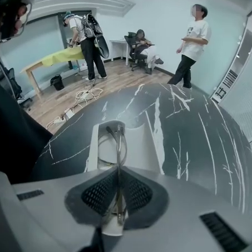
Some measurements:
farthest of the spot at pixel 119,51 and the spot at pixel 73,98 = the spot at pixel 119,51
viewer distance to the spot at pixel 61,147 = 0.13 meters
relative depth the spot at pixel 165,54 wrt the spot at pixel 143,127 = 1.58 meters
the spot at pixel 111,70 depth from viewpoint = 1.99 meters
